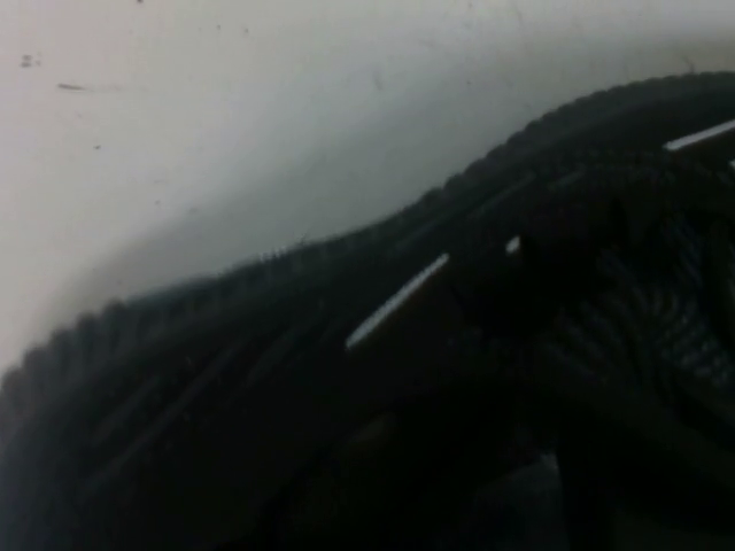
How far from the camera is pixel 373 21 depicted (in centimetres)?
16.6

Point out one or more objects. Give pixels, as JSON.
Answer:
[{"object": "shoe", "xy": [436, 346]}]

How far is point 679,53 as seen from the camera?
176 millimetres

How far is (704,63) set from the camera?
177mm

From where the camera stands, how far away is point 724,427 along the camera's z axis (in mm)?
93

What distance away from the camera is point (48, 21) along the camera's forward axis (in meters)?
0.159
